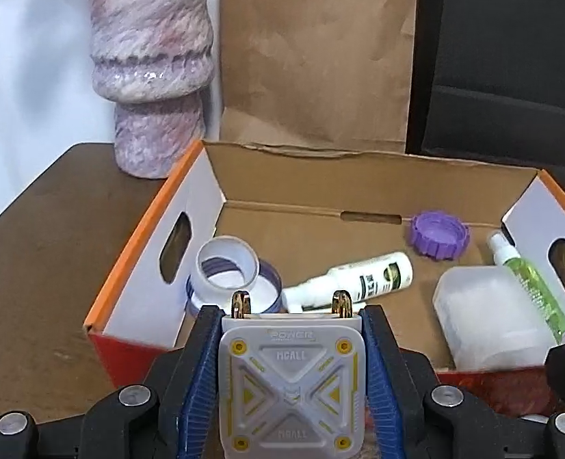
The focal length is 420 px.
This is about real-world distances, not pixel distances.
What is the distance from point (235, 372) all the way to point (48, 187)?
41.7 cm

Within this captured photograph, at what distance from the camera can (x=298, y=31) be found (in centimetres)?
38.0

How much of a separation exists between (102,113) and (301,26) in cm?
29.5

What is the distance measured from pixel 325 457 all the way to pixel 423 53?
0.374 meters

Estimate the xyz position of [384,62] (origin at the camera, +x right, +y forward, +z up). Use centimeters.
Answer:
(10.0, 38.0, 16.2)

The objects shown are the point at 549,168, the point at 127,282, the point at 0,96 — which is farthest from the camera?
the point at 0,96

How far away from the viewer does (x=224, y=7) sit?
0.393 m

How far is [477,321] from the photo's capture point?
23.7 cm

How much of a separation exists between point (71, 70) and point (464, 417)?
574 mm

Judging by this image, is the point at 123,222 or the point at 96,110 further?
the point at 96,110

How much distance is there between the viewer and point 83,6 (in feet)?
1.414

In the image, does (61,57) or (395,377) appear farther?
(61,57)

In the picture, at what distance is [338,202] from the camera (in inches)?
15.15

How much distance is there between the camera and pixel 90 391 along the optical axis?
228mm

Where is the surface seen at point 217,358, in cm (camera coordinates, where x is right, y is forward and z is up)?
(-1.6, 10.0, -3.2)

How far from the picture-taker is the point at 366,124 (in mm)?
410

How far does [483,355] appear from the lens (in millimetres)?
214
